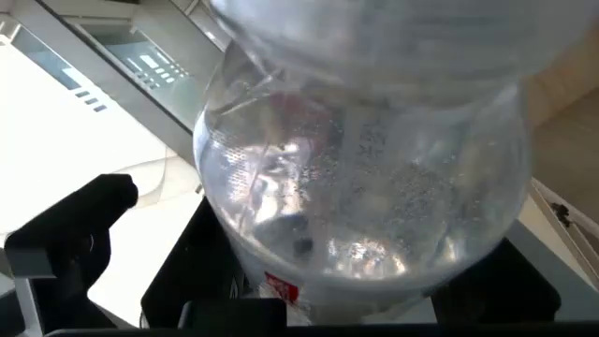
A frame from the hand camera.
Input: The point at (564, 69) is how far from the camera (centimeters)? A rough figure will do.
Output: The camera is 60 cm from the point at (564, 69).
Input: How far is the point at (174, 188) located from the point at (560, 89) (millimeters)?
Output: That's roughly 1262 mm.
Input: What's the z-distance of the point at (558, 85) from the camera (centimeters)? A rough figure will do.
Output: Its depth is about 62 cm.
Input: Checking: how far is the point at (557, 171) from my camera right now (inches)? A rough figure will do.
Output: Somewhere near 23 in.
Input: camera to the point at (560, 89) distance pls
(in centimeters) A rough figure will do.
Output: Roughly 62 cm.
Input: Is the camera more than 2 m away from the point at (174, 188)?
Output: no
